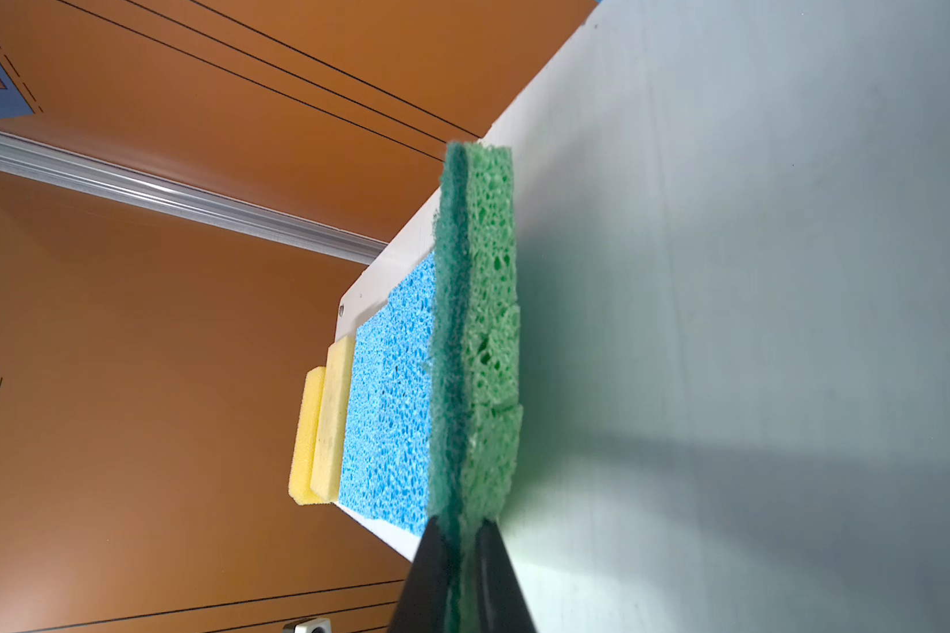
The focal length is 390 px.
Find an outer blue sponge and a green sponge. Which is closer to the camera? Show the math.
Outer blue sponge: at (383, 477), depth ≈ 20.2 cm
Green sponge: at (475, 341), depth ≈ 8.9 cm
Comparison: 8.9 < 20.2
Closer to the camera: green sponge
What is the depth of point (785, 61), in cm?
8.1
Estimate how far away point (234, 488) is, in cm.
67.3
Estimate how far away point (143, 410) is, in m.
0.628
